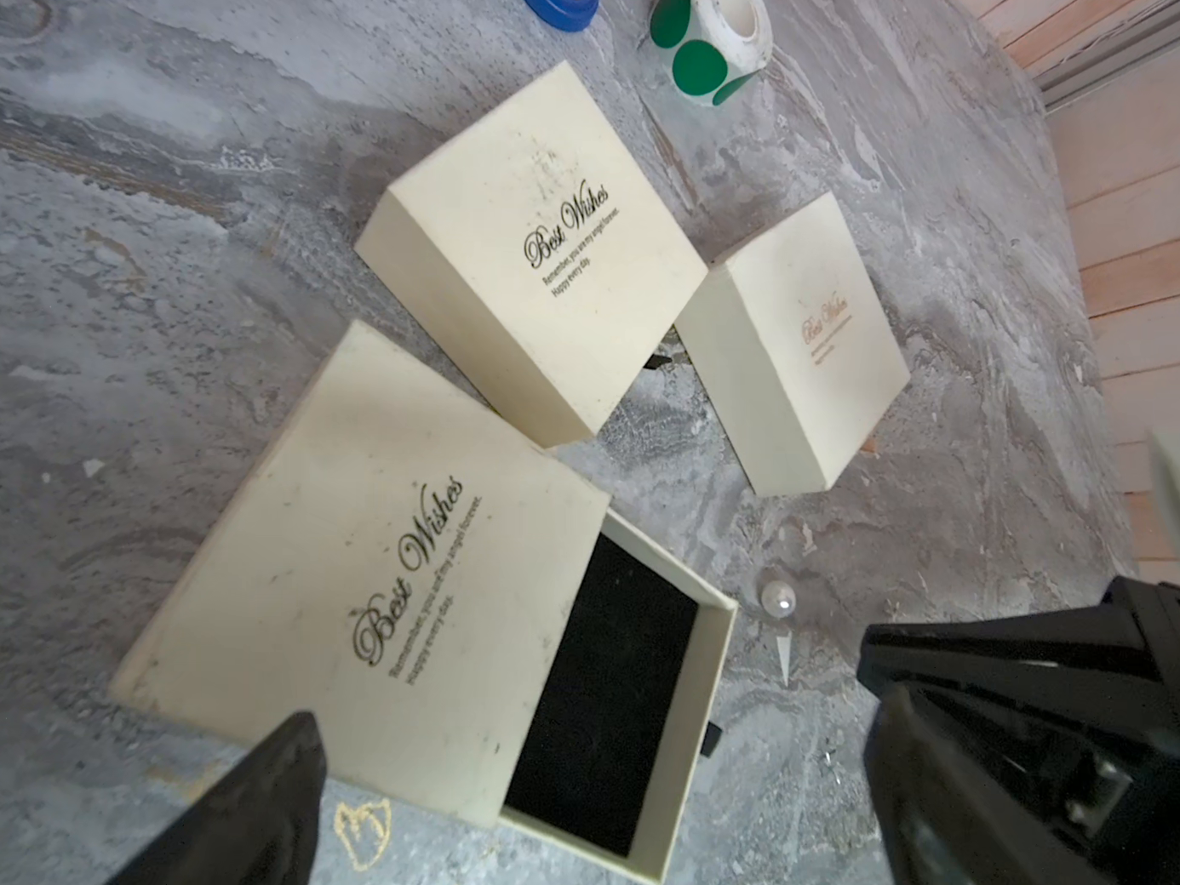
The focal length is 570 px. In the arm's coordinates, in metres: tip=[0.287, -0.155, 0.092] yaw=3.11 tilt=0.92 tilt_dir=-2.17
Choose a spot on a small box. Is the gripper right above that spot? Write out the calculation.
Small box: pixel (527, 245)
Spot straight below the gripper: (487, 688)
Offset right in the picture ≈ 0.006 m
Offset up in the picture ≈ 0.104 m
Picture right, in the arm's axes = (cos(yaw), sin(yaw)) = (cos(3.11), sin(3.11)) = (-1.000, 0.032)
Picture up, in the arm's axes = (-sin(yaw), cos(yaw)) = (-0.032, -1.000)
Move = offset right * picture right + offset up * picture up = 0.006 * (-1.000, 0.032) + 0.104 * (-0.032, -1.000) = (-0.009, -0.104) m
Goal = tip + move = (0.287, -0.155) + (-0.009, -0.104) = (0.278, -0.259) m
Distance to move = sqrt((-0.009)^2 + (-0.104)^2) = 0.104 m
Lined up (within 0.02 m)? 0.104 >= 0.02, so no
